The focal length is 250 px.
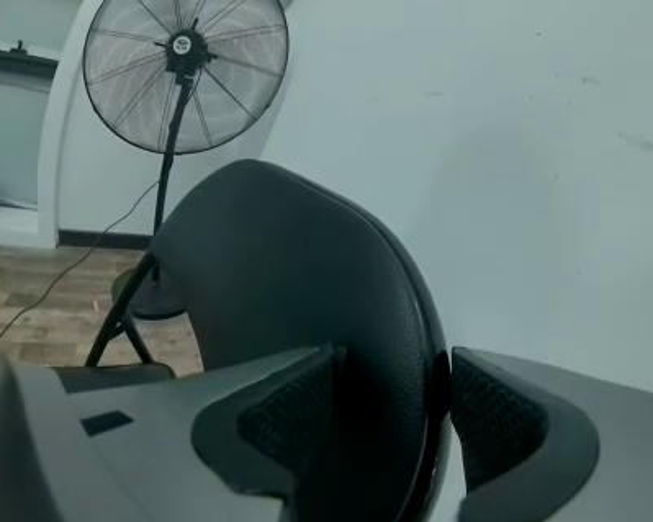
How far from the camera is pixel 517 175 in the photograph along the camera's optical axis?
27.7 centimetres

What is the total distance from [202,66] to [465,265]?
1.096 m

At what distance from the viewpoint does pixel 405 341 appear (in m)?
0.100

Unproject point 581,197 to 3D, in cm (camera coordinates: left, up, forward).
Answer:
(-33.0, 7.8, 20.8)

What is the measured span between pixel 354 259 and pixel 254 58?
3.378 ft

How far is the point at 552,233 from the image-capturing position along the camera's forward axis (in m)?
0.244

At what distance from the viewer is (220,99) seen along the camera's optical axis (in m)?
0.831

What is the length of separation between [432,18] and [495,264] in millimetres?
561

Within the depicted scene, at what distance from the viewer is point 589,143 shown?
18.8 cm

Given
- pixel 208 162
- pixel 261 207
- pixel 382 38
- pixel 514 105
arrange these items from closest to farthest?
pixel 261 207 → pixel 514 105 → pixel 382 38 → pixel 208 162

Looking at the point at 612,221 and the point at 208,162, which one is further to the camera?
the point at 208,162

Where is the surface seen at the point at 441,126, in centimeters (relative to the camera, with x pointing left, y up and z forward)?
(-20.0, 24.6, 37.5)

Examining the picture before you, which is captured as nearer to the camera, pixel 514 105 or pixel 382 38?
pixel 514 105

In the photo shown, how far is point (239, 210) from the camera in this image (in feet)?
0.636

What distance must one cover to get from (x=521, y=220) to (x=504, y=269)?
7.8cm

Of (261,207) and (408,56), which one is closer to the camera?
(261,207)

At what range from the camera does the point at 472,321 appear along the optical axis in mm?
344

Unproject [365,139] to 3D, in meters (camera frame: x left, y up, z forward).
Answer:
(-0.082, 0.280, 0.527)

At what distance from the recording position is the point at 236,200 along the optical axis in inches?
7.94

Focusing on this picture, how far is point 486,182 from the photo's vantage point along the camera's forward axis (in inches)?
12.46

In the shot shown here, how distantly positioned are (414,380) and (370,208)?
0.454 metres

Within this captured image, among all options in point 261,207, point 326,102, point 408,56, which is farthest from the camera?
point 326,102

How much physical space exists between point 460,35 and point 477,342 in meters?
0.589
